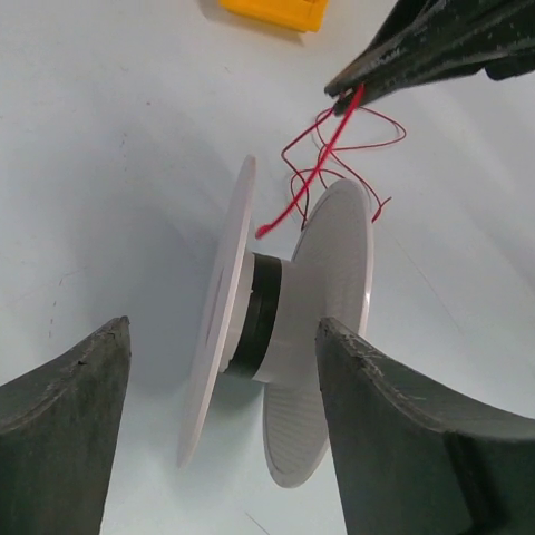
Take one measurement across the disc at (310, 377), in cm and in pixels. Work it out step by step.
Physical size ~ 17.3 cm
Endpoints: (287, 486), (353, 182)
Apparent size = sqrt((353 - 287)**2 + (486 - 182)**2) = 311 px
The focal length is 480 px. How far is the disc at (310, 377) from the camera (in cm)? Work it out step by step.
Distance = focal length * physical size / apparent size = 480 * 17.3 / 311 = 26.7 cm
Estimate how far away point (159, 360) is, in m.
0.394
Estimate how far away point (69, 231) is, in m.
0.428
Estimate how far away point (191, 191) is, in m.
0.466
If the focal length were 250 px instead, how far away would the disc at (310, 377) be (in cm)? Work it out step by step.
Distance = focal length * physical size / apparent size = 250 * 17.3 / 311 = 13.9 cm
